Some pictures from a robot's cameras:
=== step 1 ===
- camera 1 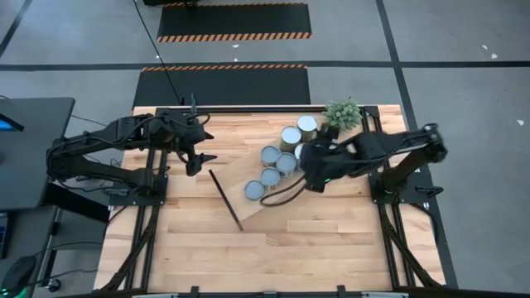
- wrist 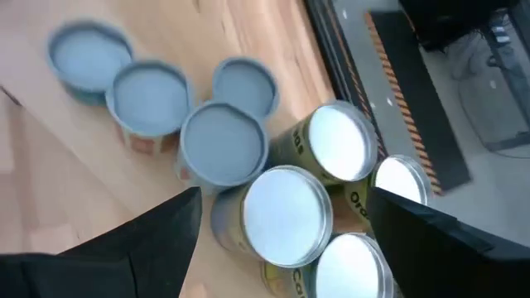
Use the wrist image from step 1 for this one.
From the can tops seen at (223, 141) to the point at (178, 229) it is 12.1 cm.
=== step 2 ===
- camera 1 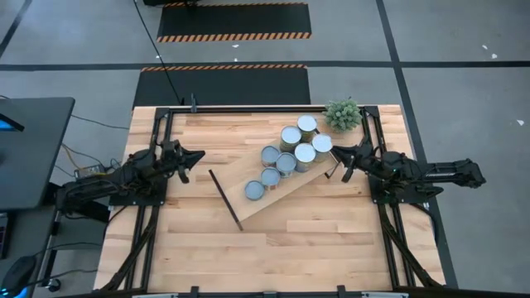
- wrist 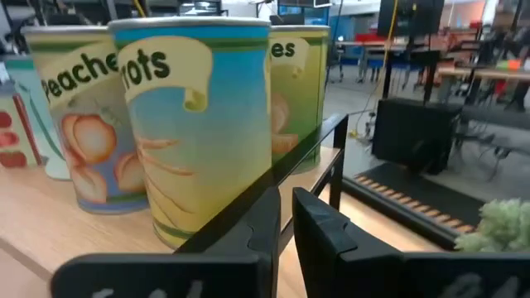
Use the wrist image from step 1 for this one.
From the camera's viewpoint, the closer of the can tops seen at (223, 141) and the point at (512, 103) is the can tops seen at (223, 141).
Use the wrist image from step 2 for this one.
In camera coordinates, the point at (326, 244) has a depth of 6.9 cm.
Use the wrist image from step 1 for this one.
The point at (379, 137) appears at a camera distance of 187.0 cm.
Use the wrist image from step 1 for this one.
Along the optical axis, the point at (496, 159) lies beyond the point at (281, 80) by 188.6 cm.
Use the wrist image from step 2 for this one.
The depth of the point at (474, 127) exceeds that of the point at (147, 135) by 252.7 cm.
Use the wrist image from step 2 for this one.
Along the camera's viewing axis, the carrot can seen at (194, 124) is 11.4 cm out.
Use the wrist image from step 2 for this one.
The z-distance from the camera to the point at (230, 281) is 3.6 cm.
